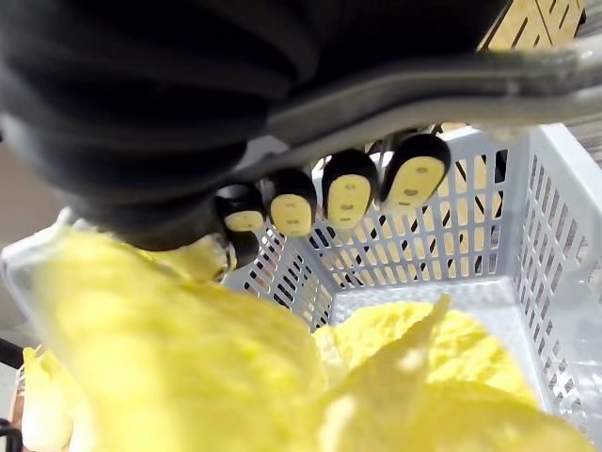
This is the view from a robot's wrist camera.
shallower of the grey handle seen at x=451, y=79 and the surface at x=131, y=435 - The grey handle seen at x=451, y=79
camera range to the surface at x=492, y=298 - 30.6 centimeters
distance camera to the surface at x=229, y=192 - 9.5 centimeters
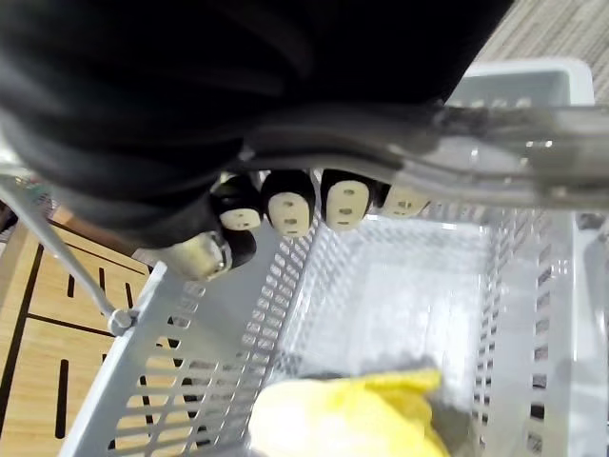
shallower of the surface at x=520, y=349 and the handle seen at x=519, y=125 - The handle seen at x=519, y=125
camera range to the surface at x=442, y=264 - 33.7 centimeters
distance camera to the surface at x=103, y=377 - 19.6 centimeters
